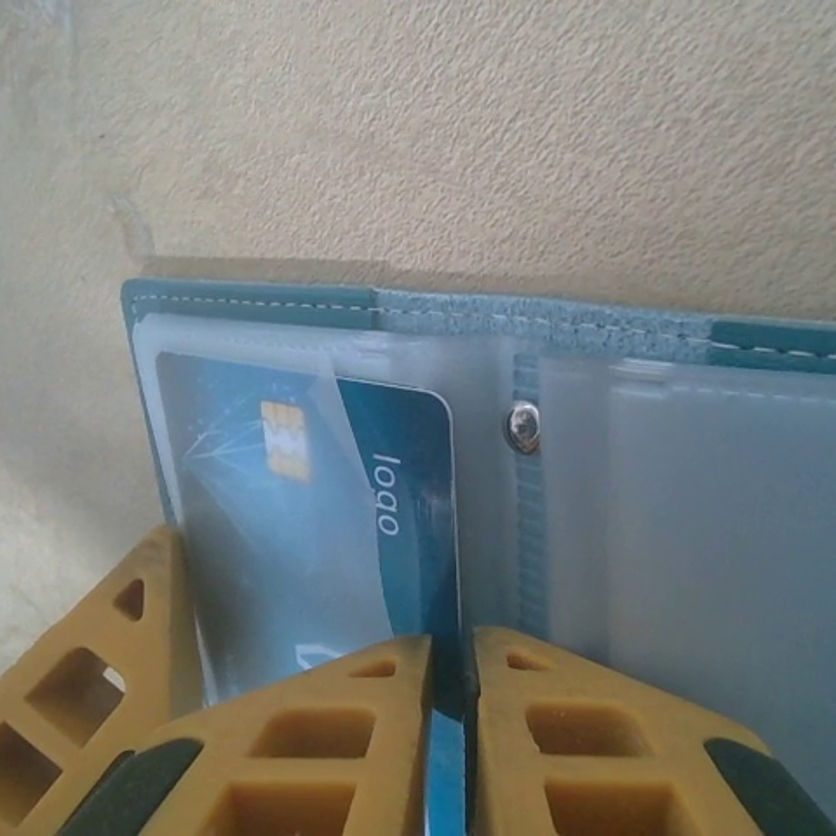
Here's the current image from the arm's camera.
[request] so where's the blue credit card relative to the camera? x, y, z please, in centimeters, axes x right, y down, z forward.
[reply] (-0.7, 1.2, 8.9)
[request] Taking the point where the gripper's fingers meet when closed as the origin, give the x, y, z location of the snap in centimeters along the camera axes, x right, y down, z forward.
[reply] (0.8, -3.3, -1.5)
